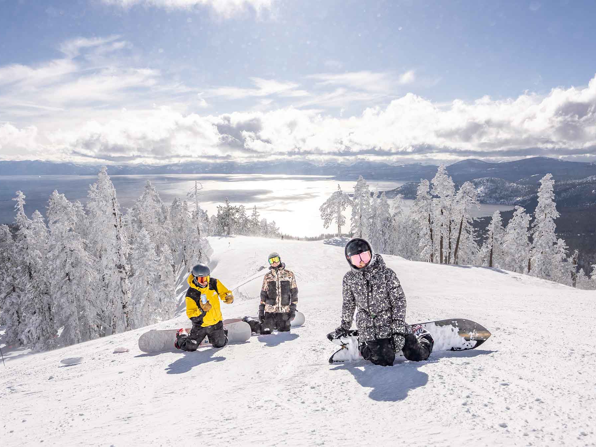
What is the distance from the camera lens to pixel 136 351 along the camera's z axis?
7.96 meters

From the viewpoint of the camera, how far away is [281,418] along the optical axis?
13.3 ft

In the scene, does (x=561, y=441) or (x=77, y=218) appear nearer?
(x=561, y=441)

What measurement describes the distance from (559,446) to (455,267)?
2839cm

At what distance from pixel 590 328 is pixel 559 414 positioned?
4.83 m

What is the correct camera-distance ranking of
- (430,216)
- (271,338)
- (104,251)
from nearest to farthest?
(271,338) → (104,251) → (430,216)

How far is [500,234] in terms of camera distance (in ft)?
163

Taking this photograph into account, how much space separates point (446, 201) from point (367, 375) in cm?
3539

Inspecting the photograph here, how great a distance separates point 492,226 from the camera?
151 ft

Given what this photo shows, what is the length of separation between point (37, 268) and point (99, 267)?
223 inches

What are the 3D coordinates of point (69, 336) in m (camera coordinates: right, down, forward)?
(-18.53, 9.17, 26.24)

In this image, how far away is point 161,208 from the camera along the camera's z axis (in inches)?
2224

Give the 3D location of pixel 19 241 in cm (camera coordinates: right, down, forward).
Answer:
(-2267, 148, 2603)

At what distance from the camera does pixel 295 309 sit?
349 inches

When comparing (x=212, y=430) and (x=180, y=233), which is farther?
(x=180, y=233)

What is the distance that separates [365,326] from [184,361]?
3.73 meters

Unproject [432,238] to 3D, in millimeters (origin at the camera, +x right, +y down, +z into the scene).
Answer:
(15302, 1715, 40699)

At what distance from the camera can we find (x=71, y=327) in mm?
25985

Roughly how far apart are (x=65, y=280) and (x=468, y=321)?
91.5 feet

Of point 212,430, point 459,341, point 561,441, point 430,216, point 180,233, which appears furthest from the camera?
point 180,233

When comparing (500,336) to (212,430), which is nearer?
(212,430)

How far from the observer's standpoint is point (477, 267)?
30.5m

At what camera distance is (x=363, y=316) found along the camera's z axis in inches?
219
